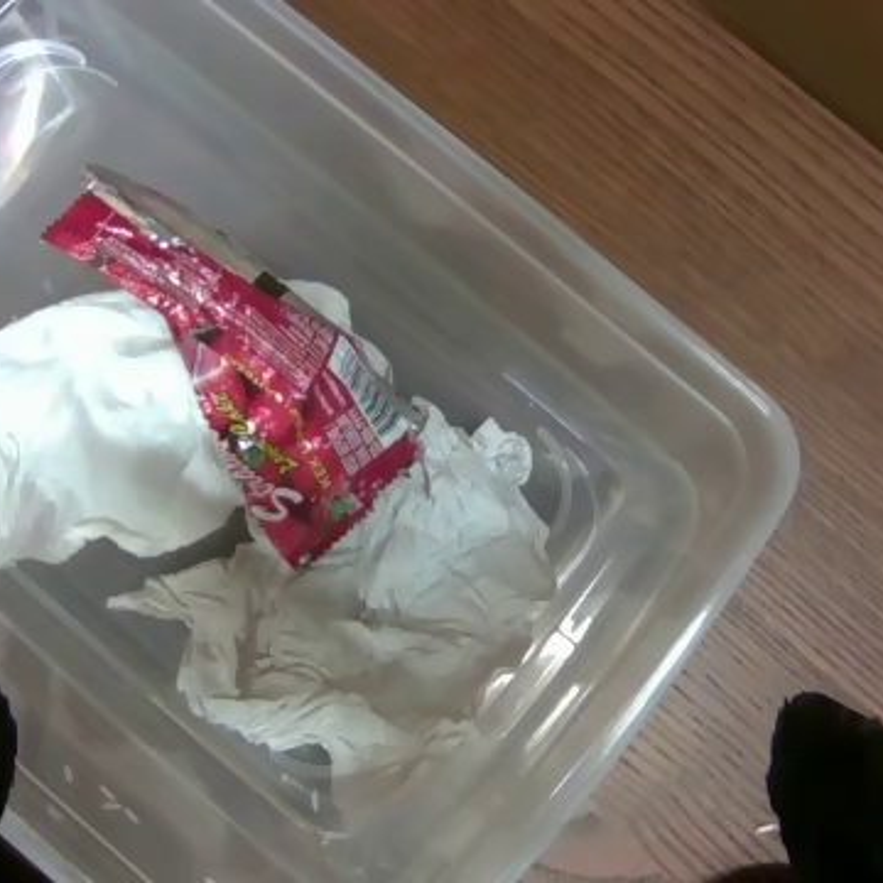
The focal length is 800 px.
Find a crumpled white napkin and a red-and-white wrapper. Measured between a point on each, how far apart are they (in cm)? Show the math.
Crumpled white napkin: pixel (347, 589), depth ≈ 26.3 cm
Red-and-white wrapper: pixel (251, 366), depth ≈ 25.5 cm
Difference across the image ≈ 7.9 cm
Depth difference = 26.3 - 25.5 = 0.8 cm
Straight-line distance = √(difference across the image² + depth difference²) = √(7.9² + 0.8²) = 7.9 cm
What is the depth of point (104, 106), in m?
0.300
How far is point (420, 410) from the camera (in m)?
0.247
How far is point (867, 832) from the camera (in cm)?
7.8
